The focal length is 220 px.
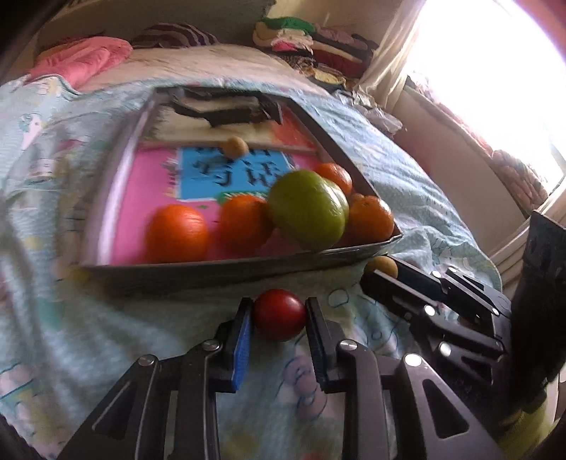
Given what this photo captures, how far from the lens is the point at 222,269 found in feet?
0.35

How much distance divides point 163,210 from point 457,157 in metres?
1.72

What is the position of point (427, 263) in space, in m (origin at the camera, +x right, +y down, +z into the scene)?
(0.152, 0.017, 0.188)

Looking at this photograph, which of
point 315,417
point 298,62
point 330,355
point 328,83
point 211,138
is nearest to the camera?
point 330,355

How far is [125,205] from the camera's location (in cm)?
13.3

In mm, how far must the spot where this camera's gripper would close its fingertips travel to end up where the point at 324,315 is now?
40

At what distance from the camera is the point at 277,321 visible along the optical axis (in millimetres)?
108

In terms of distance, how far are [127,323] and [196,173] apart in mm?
136

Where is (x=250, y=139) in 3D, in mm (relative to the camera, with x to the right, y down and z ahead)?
(-33, -120, 219)

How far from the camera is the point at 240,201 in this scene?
0.427ft

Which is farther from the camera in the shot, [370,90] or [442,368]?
[370,90]

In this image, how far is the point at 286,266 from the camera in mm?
128

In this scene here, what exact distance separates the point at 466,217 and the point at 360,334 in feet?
5.17

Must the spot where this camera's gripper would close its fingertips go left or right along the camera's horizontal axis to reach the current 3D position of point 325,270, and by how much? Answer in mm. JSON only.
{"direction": "right", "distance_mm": 33}

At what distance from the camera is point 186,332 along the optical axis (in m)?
0.11

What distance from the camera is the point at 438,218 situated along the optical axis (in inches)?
11.51

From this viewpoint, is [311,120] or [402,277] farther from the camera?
[311,120]

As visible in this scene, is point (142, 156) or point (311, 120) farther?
point (311, 120)

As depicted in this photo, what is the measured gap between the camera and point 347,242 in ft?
0.55

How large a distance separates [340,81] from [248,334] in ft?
6.17

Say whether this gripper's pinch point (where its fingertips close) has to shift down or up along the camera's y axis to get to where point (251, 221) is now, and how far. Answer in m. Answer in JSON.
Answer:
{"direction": "up", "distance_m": 0.050}

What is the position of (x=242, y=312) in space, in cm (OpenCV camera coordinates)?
(-1.9, 3.3, 10.4)

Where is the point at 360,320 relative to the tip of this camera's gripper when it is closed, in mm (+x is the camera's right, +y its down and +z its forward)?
(63, 23, 25)

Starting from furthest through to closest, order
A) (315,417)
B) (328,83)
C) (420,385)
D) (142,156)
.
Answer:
1. (328,83)
2. (142,156)
3. (315,417)
4. (420,385)

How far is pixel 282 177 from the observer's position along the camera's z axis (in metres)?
0.12

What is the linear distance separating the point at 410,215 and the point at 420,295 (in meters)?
0.21

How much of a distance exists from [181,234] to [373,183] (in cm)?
24.0
